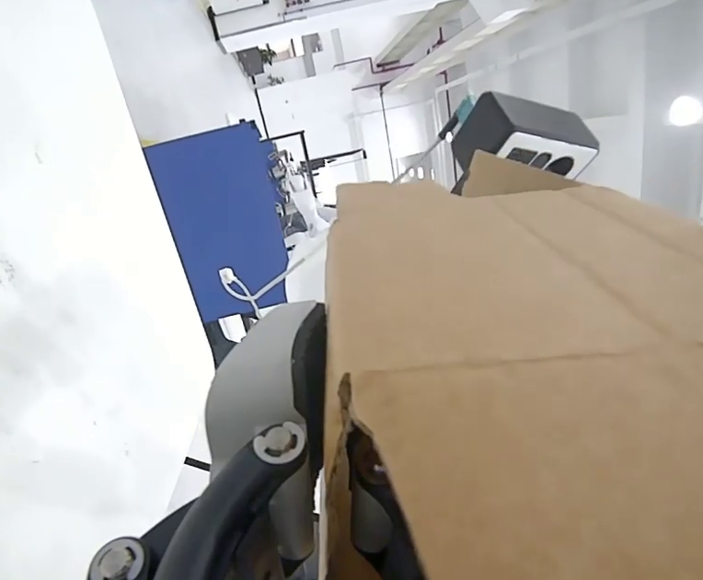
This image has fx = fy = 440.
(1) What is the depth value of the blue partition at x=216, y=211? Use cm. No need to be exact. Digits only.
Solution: 152
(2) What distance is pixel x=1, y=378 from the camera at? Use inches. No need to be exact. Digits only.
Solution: 11
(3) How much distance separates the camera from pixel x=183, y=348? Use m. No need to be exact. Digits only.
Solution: 0.63
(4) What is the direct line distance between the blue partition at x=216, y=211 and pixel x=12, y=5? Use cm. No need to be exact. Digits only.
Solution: 114
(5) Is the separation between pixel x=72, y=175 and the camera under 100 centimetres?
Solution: yep
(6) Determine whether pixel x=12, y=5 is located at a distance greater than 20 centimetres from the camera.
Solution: yep
